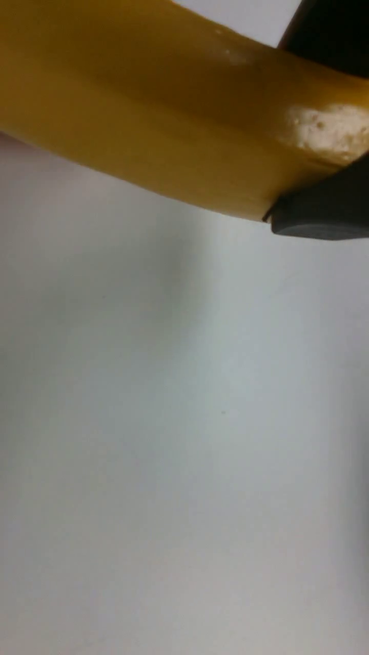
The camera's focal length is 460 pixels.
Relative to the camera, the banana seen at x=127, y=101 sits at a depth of 79 mm.
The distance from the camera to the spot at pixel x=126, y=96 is 78 mm.
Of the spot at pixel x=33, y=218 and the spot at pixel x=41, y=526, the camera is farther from the spot at pixel x=33, y=218.
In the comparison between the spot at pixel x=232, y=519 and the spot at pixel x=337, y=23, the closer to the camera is the spot at pixel x=337, y=23.
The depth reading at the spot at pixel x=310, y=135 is 84 mm.
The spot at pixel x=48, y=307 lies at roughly 162 mm from the camera.
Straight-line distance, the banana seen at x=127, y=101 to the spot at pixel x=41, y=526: 119 mm.
